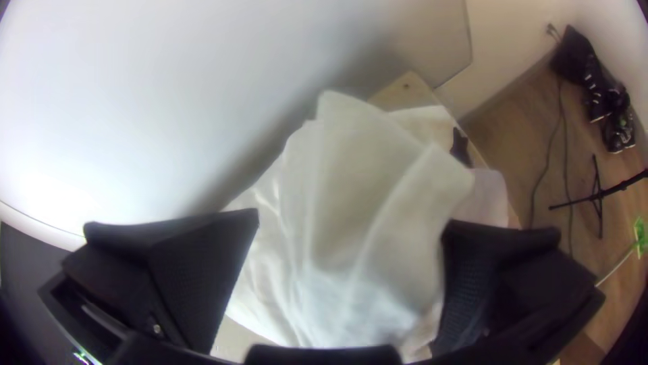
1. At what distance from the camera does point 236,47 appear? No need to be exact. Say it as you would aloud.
thirty-seven centimetres
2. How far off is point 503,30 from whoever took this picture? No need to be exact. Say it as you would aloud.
fifty-four centimetres
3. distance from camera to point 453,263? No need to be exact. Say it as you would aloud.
seven centimetres
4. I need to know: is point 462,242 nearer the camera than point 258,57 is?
yes
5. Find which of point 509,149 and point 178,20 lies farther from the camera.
point 509,149
